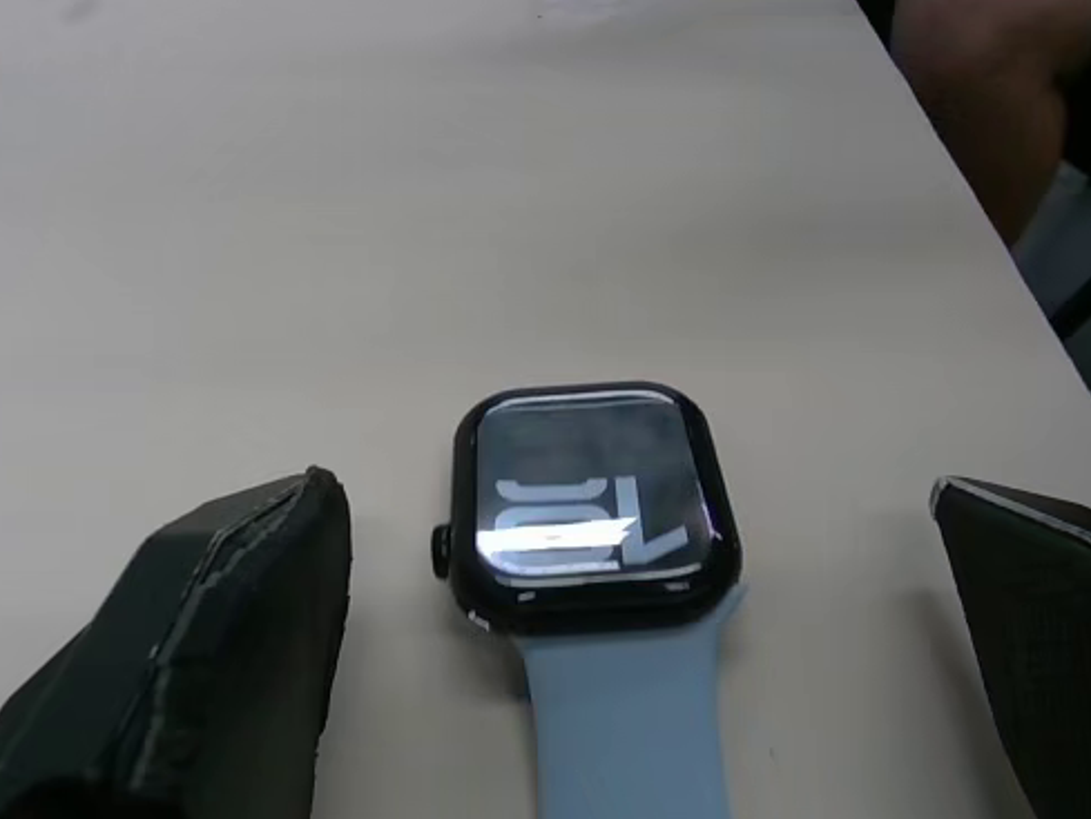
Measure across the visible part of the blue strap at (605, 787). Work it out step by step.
Physical size ≈ 1.9 cm
Endpoints: (539, 790), (724, 784)
Apparent size = √((724 - 539)² + (790 - 784)²) = 185 px
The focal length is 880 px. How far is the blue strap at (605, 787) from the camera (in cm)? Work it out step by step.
Depth = focal length · physical size / apparent size = 880 · 1.9 / 185 = 9.0 cm
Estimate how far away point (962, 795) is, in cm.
9.0
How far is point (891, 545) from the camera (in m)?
0.11
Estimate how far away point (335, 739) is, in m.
0.10
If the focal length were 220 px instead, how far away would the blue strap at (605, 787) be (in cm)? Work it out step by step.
Depth = focal length · physical size / apparent size = 220 · 1.9 / 185 = 2.3 cm
